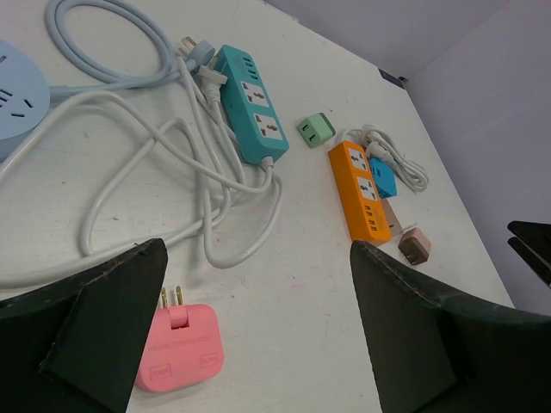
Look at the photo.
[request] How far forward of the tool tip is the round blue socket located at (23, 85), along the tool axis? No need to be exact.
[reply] The round blue socket located at (23, 85) is 15 centimetres ahead.
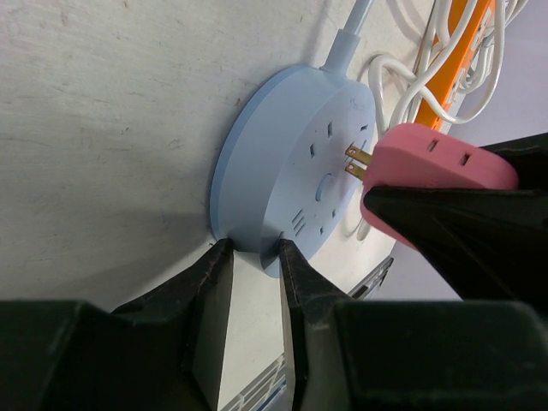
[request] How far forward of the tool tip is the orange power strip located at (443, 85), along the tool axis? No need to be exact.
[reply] The orange power strip located at (443, 85) is 20 centimetres ahead.
